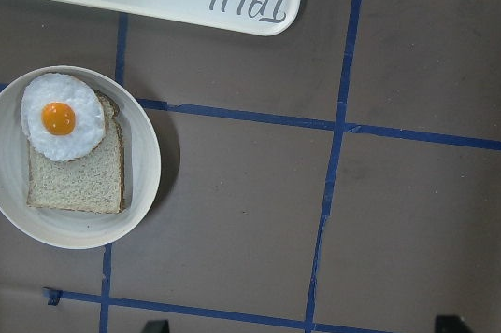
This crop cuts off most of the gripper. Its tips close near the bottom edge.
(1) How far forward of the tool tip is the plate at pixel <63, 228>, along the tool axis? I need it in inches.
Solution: 13.3
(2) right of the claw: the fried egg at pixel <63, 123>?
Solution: No.
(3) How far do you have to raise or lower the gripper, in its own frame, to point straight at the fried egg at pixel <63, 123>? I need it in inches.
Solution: up: 3.2
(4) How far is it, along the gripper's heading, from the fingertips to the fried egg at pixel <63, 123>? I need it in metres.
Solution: 0.304
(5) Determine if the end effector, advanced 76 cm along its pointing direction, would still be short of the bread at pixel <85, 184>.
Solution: No.
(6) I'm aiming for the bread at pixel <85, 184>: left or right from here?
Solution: left
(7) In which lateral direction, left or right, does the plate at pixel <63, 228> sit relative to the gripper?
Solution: left
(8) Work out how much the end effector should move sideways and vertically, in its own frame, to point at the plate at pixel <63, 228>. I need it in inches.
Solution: left: 9.8, down: 1.6
